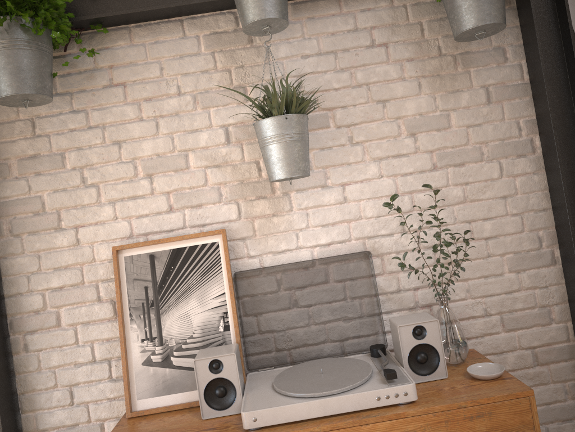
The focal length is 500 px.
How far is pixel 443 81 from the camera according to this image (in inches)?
74.3

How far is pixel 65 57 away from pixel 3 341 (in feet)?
3.49

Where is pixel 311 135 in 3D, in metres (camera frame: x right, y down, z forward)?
(0.09, -0.22, 1.87)

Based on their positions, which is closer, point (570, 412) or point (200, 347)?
point (200, 347)

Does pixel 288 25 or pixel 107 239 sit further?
pixel 107 239

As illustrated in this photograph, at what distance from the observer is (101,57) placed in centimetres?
186

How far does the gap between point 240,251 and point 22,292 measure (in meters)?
0.81

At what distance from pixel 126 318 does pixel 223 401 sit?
0.46 metres

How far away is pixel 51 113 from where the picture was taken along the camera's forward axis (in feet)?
6.07

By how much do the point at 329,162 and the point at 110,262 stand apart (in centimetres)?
89

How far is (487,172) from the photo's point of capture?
6.17ft

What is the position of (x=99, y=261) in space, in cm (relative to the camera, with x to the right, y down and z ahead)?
(-69, 25, 184)

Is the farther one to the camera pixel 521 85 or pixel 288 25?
pixel 521 85

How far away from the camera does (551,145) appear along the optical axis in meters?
1.82

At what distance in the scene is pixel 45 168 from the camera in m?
1.84

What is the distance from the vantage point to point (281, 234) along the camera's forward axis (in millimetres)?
1853

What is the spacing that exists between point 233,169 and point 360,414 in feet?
3.08

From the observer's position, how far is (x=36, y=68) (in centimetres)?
163

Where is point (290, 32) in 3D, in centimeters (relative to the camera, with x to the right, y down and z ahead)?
(1, -61, 188)

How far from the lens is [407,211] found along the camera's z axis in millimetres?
1868

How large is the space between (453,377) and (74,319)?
4.38 ft
